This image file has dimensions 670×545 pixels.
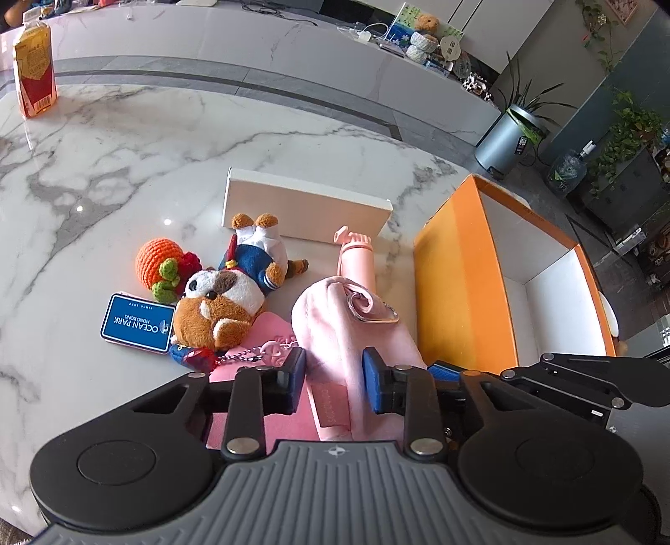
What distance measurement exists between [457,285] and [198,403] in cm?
22.9

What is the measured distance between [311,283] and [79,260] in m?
0.218

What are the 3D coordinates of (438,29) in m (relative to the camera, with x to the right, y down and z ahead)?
(0.563, -1.361, 1.231)

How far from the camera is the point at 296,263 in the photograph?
0.896ft

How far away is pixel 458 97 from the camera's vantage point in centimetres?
142.5

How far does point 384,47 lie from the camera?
1.251 m

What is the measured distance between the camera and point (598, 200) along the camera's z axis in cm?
191.1

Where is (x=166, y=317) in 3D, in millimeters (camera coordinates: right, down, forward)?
(-126, 28, 209)

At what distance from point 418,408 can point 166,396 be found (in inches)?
2.78

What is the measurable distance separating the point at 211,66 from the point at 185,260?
149.1cm

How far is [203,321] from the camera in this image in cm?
17.7

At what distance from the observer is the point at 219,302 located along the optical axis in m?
0.184

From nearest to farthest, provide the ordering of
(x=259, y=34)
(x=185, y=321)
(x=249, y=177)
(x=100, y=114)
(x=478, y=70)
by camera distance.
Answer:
(x=185, y=321)
(x=249, y=177)
(x=100, y=114)
(x=259, y=34)
(x=478, y=70)

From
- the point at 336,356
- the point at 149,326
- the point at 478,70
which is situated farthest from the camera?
the point at 478,70

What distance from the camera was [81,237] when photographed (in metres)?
0.217

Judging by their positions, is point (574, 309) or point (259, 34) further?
point (259, 34)

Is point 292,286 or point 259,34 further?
point 259,34

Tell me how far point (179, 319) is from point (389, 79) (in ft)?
5.350

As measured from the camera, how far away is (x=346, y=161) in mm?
402

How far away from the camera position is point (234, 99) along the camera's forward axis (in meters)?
0.398

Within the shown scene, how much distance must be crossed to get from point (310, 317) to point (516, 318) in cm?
33.7

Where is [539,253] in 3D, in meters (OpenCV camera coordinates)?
(0.275, -0.035, 0.354)

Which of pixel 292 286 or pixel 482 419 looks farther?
pixel 292 286
